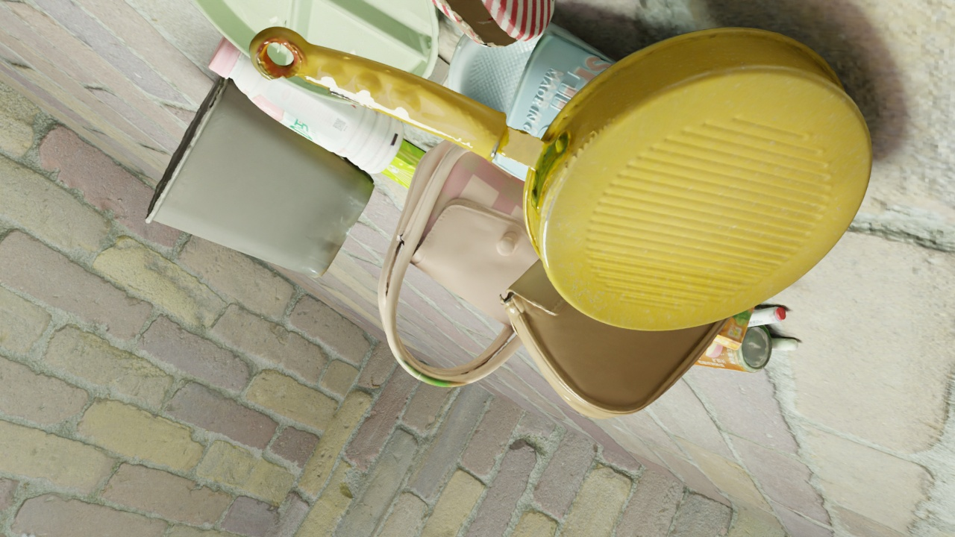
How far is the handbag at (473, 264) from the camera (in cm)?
67.9
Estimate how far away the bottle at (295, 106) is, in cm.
69.7
